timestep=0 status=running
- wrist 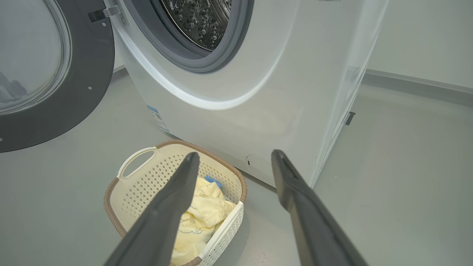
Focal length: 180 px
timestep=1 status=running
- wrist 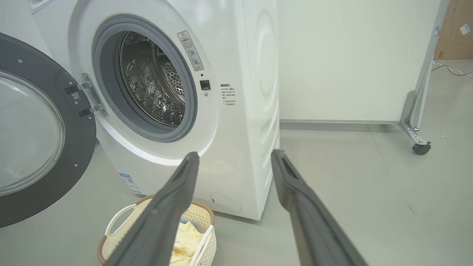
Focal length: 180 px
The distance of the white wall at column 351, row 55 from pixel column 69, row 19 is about 995 mm.
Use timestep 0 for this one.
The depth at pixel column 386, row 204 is 429 mm.
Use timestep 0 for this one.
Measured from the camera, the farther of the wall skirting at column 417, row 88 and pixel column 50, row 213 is the wall skirting at column 417, row 88.
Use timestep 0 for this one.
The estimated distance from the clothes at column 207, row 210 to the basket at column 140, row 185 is 206 mm.
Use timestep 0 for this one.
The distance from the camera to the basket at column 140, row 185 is 452 mm.
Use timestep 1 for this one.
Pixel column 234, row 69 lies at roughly 347 mm from the camera.
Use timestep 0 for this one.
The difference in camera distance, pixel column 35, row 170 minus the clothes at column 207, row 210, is 312 mm.
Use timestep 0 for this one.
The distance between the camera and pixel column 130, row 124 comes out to 799 mm.
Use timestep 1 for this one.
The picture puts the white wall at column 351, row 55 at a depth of 800 mm.
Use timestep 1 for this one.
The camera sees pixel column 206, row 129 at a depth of 469 mm.
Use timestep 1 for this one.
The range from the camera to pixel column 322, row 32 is 791 mm.
